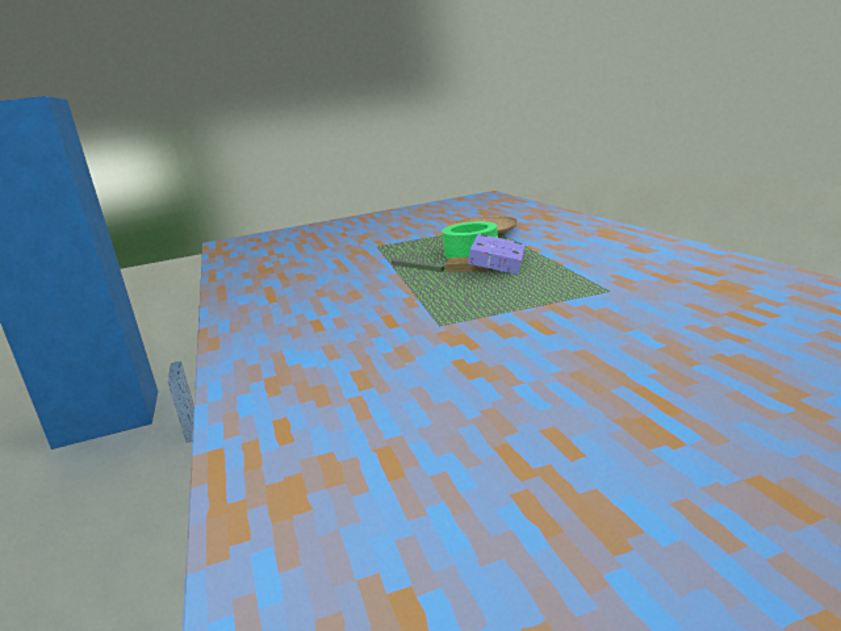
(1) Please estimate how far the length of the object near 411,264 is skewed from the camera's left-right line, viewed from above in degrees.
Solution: 43
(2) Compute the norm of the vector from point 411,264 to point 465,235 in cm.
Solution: 11.7
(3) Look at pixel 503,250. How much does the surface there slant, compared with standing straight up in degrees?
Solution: 75
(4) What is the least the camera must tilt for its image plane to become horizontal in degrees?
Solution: 69
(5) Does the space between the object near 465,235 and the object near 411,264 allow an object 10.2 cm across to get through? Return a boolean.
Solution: false
